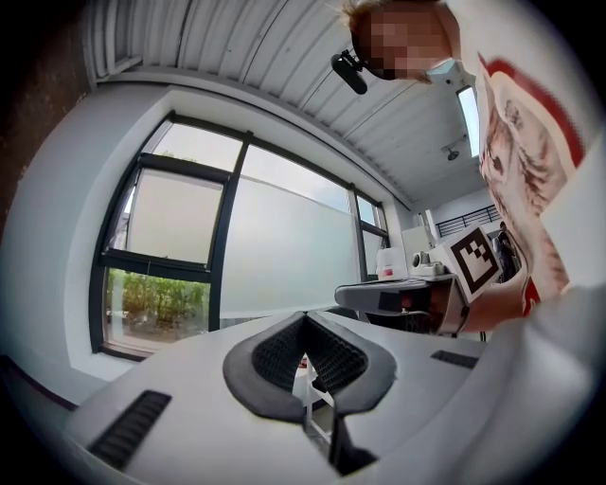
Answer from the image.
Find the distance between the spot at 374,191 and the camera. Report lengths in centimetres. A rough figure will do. Roughly 249 centimetres.
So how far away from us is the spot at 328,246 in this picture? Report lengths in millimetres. Roughly 1761 millimetres.
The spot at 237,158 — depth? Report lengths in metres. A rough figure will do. Roughly 1.35 metres.
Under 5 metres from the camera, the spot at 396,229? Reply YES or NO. YES.
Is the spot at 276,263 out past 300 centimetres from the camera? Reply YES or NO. NO.
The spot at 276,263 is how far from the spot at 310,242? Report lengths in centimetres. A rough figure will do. Roughly 49 centimetres.
